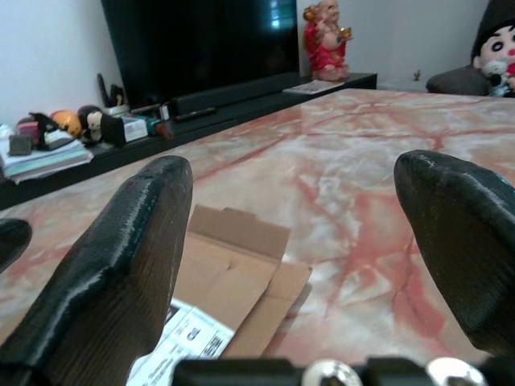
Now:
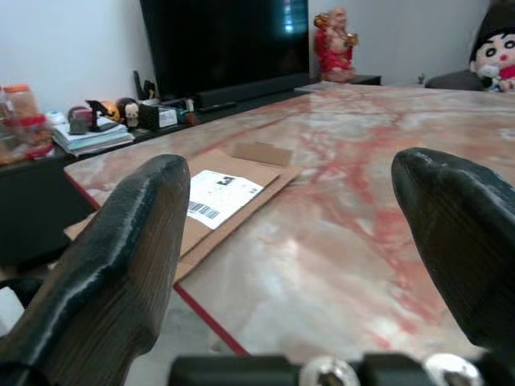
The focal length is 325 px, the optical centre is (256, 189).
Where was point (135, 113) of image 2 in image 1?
[98, 124]
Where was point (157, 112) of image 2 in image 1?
[121, 124]
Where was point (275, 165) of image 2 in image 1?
[261, 252]
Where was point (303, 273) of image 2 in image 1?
out of view
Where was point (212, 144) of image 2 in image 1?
hidden
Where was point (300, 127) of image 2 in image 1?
[297, 162]
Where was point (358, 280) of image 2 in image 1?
out of view
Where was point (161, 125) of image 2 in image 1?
[128, 138]
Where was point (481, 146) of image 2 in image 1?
out of view
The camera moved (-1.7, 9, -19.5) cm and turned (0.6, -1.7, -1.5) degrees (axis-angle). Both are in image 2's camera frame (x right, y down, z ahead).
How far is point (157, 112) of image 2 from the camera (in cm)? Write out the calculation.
Same point in image 1: (121, 124)
Lens distortion: small
With the camera's turn undone = (121, 124) rotated by (-0.6, 1.7, 1.5) degrees = (134, 125)
Shift in x = 134 - 157 = -23 px
Pixels from centre = 134 - 256 = -122 px
Depth = (focal length * move right - pixels from centre * move ahead) / shift = (325 * (-1.7) - (-122) * (-19.5)) / (-23) = (-552.5 - 2379) / (-23) = -2931.5 / (-23) = 127.5 cm
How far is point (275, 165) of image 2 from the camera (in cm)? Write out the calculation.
Same point in image 1: (261, 252)
Lens distortion: small
With the camera's turn undone = (261, 252) rotated by (-0.6, 1.7, 1.5) degrees = (269, 256)
Shift in y = 256 - 165 = 91 px
Pixels from centre = 256 - 189 = 67 px
Depth = (focal length * move down - pixels from centre * move ahead) / shift = (325 * 9 - 67 * (-19.5)) / 91 = (2925 - (-1306.5)) / 91 = 4231.5 / 91 = 46.5 cm
